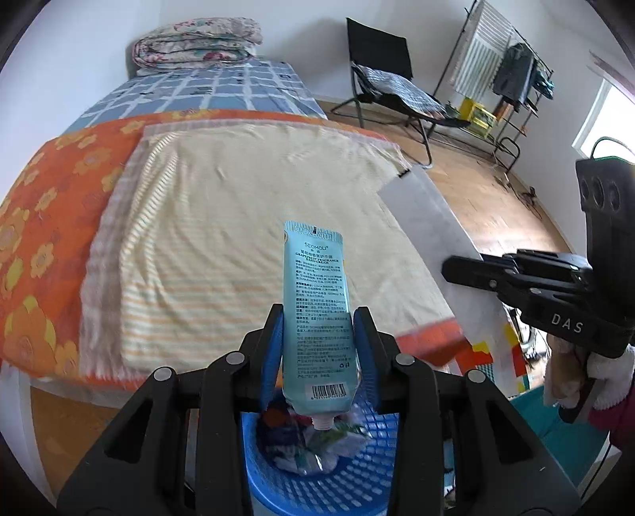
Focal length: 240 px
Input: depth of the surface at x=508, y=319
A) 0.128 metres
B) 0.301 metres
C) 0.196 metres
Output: A
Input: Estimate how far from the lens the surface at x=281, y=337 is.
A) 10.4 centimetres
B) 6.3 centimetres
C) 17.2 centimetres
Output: A
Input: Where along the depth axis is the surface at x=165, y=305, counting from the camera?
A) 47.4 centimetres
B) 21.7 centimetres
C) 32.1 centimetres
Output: B
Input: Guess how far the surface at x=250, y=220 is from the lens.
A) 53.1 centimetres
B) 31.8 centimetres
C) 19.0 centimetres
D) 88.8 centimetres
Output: B
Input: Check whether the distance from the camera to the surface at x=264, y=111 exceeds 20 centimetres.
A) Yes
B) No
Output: A
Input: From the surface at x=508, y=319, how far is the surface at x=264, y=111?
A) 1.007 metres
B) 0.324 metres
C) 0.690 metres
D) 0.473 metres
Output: C
